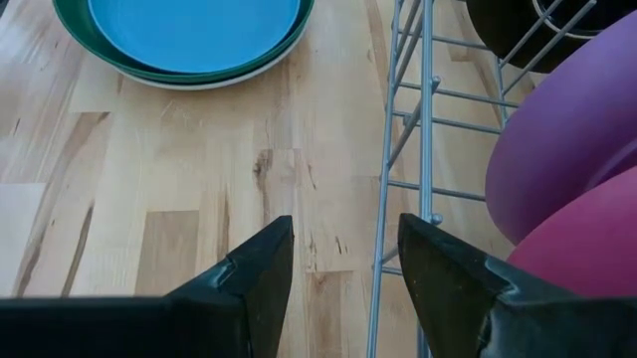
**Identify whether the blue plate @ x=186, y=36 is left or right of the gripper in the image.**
left

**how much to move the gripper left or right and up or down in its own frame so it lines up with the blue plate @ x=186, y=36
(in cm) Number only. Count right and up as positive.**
[-14.8, 7.8]

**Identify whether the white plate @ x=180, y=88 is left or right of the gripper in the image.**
left

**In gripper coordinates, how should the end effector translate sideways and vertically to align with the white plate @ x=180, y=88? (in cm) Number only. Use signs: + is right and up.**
[-13.6, 3.1]

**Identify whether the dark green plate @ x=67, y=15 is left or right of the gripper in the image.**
left

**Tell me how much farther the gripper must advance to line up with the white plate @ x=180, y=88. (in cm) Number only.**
20.6

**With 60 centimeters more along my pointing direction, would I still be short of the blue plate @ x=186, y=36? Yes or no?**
No.

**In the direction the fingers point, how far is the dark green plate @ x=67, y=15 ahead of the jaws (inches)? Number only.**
9.2

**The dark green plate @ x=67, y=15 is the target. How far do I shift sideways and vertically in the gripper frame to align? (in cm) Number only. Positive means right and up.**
[-24.3, 9.4]

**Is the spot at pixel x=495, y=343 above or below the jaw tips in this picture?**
Below.

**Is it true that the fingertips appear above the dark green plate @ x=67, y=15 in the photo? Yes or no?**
No.

